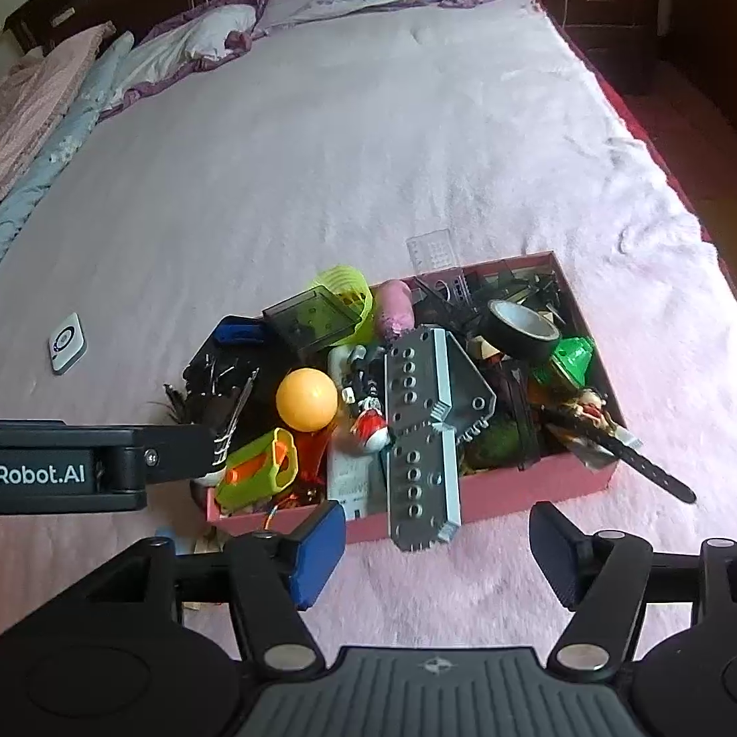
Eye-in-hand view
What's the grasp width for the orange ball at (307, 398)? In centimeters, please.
4 centimeters or so.
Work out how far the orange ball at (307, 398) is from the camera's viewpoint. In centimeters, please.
Approximately 29 centimeters.
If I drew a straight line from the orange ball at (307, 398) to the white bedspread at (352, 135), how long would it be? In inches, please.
It's about 22 inches.
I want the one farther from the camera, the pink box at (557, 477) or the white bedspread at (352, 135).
The white bedspread, it's more distant.
